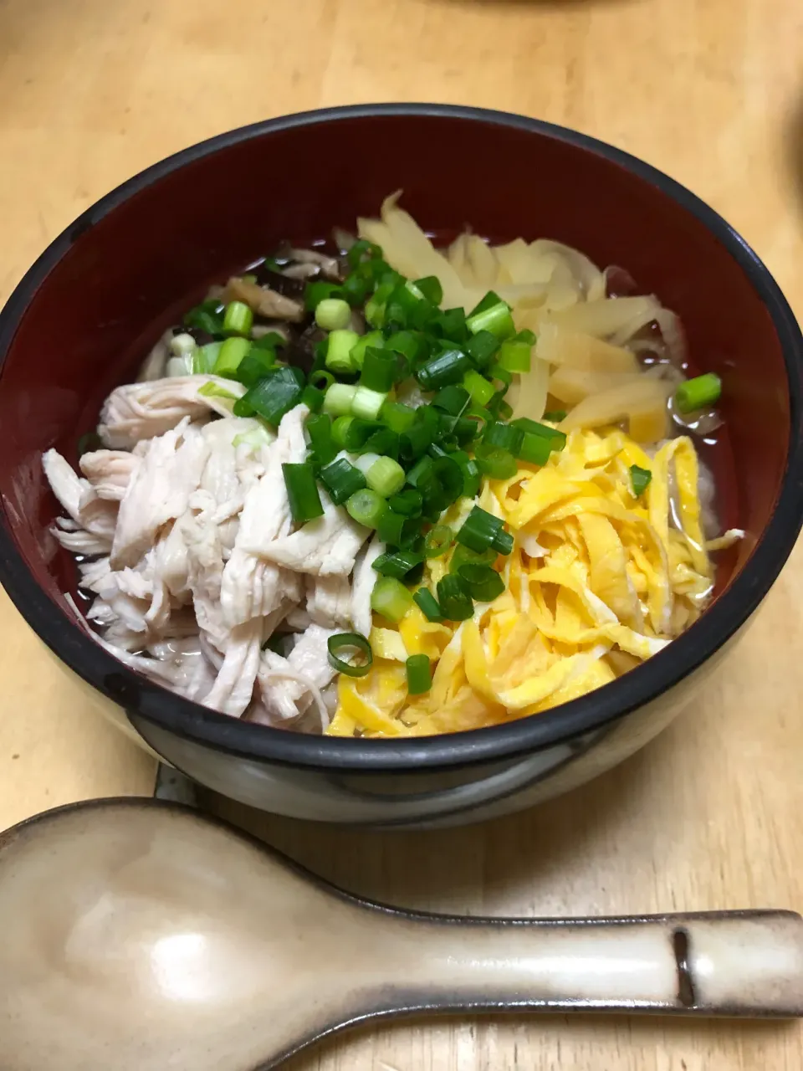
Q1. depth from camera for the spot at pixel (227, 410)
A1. approx. 24.8 centimetres

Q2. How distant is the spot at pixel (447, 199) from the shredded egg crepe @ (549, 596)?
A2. approx. 10.2 centimetres

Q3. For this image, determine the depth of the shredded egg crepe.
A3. approx. 22.9 centimetres

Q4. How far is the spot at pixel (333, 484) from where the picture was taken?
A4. approx. 23.0 centimetres

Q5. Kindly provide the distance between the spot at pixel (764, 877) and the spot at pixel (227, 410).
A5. approx. 13.2 centimetres

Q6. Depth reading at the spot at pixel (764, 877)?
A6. approx. 22.3 centimetres

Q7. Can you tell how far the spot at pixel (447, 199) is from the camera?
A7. approx. 28.2 centimetres

